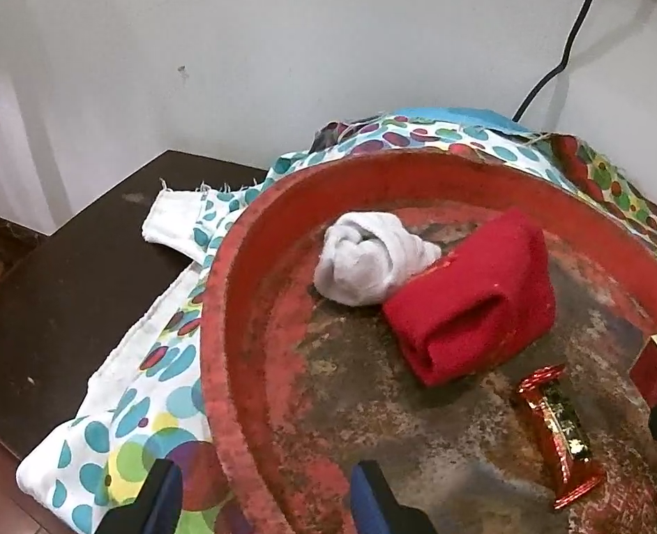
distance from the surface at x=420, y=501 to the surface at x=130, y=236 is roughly 45 centimeters
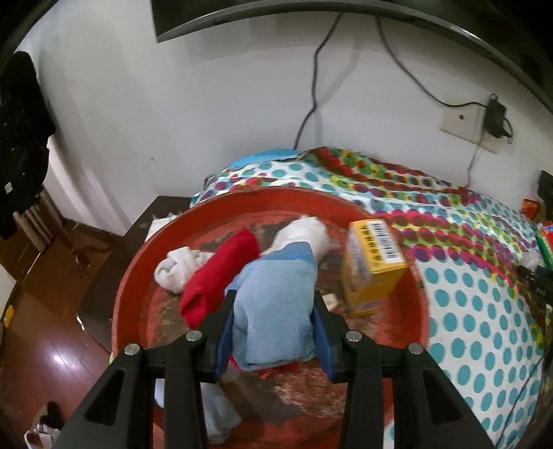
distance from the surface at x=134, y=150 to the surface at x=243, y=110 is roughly 42 centimeters
